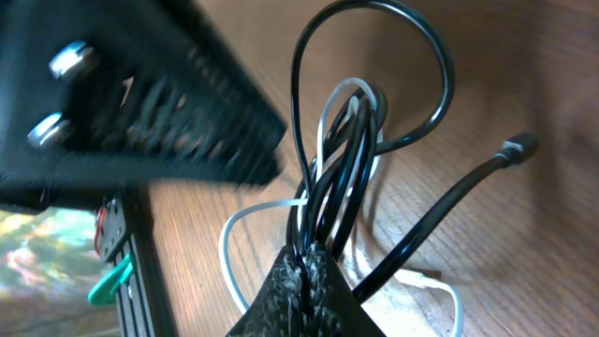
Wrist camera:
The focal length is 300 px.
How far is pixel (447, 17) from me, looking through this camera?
approx. 7.7 in
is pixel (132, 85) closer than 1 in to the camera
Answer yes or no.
no
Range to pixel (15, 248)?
approx. 43.4 in
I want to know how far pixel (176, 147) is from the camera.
approx. 3.8 in
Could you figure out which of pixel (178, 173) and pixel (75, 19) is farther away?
pixel (178, 173)
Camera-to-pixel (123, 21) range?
approx. 2.9 in
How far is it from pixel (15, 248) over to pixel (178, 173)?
approx. 56.8 in
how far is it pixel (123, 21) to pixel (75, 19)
approx. 0.4 in
